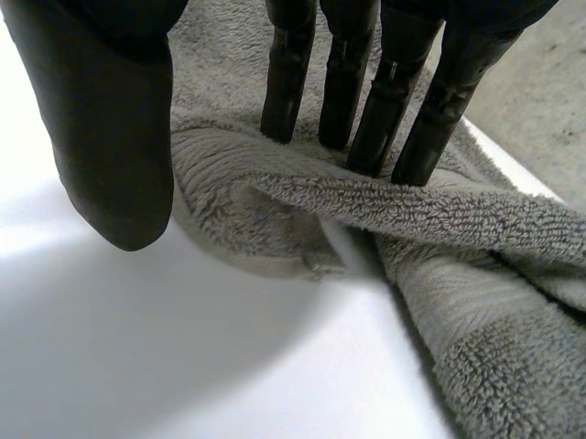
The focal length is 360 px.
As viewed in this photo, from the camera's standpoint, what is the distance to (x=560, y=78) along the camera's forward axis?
54.4 centimetres

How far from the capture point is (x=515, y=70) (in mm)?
577

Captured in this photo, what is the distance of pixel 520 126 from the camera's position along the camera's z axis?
0.588 meters

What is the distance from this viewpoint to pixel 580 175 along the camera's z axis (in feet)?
1.813

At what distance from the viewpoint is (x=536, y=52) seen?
55.6 centimetres

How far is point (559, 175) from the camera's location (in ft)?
1.867

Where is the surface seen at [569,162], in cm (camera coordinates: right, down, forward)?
(43.8, -8.5, 55.8)

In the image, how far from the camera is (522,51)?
56.6cm

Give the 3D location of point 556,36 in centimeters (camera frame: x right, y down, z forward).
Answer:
(40.1, -27.2, 53.8)

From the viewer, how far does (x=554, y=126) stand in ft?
1.840

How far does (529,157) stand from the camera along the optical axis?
590 millimetres

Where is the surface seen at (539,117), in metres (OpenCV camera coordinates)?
(0.399, -0.158, 0.570)
